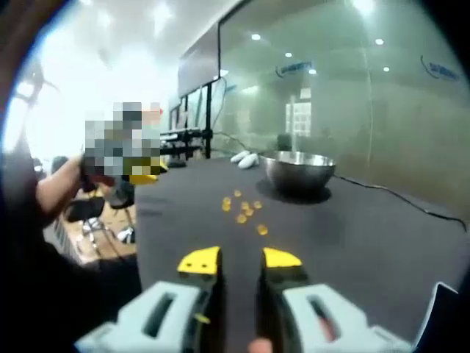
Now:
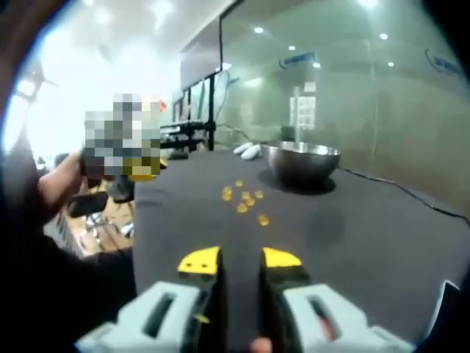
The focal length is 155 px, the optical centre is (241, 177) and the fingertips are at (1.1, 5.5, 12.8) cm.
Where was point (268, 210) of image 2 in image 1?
[266, 220]
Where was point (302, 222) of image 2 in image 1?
[299, 231]
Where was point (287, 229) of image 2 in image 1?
[286, 236]
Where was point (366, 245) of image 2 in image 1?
[361, 250]
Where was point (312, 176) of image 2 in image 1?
[308, 187]
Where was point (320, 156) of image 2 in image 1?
[316, 167]
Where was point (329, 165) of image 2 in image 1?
[324, 176]
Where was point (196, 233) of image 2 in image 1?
[197, 239]
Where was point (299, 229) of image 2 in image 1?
[297, 235]
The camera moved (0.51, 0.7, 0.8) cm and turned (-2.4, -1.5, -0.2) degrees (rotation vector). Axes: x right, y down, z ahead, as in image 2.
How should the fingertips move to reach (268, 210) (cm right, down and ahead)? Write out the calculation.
In image 1: (266, 220)
Lens distortion: small
Corrected for the turn = (266, 220) rotated by (2.4, 1.5, 0.2) degrees = (270, 213)
Parallax in y = 213 - 210 = 3 px, too small to triangulate
Estimated depth ≈ 24.8 cm
Right of the camera = (x - centre x) * depth / focal length = (268 - 241) * 24.8 / 155 = 4.3 cm
Down from the camera = (y - centre y) * depth / focal length = (210 - 177) * 24.8 / 155 = 5.3 cm
Offset = (right, down, depth) - fingertips = (4.3, 5.3, 24.8) - (1.1, 5.5, 12.8) = (3.2, -0.2, 12.0) cm
Between the fingers? no
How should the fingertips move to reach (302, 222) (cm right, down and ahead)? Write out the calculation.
In image 1: (299, 231)
Lens distortion: small
Corrected for the turn = (299, 231) rotated by (2.4, 1.5, 0.2) degrees = (303, 225)
Parallax in y = 225 - 222 = 3 px, too small to triangulate
Estimated depth ≈ 21.0 cm
Right of the camera ≈ 9.0 cm
Down from the camera ≈ 6.6 cm
Offset = (right, down, depth) - fingertips = (9.0, 6.6, 21.0) - (1.1, 5.5, 12.8) = (7.9, 1.1, 8.2) cm
Between the fingers? no
